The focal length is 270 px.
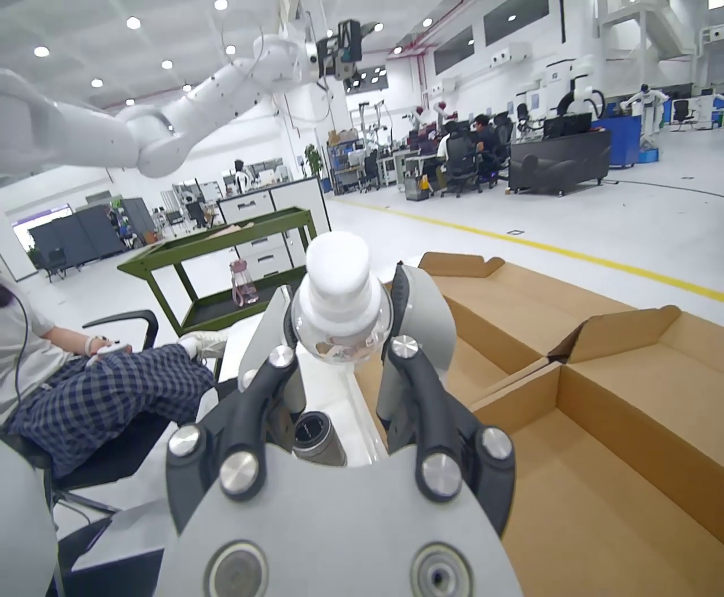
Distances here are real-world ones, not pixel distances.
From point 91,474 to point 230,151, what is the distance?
23.406 ft

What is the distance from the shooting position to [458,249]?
2.40 metres

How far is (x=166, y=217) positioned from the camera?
5.79 metres

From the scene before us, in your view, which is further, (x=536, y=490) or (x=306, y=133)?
(x=306, y=133)

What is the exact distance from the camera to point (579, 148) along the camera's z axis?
3013mm

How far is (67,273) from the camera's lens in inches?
193.45

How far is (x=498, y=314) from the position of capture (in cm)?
40.8

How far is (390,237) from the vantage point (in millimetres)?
3182

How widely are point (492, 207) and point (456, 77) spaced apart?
5.07 m

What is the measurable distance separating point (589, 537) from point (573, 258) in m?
2.12

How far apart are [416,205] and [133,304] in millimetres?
4041

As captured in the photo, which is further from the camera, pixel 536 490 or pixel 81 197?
pixel 81 197

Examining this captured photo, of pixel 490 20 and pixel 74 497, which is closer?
pixel 74 497

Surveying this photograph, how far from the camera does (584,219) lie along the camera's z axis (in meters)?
2.40

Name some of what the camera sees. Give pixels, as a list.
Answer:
- white bottle (339, 306)

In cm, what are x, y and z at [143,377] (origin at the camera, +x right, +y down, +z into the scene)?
(-42.0, 18.1, 52.9)

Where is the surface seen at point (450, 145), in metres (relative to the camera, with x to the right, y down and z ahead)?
(1.507, -2.186, 4.056)

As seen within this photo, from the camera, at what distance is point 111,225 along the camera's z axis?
5.05 metres
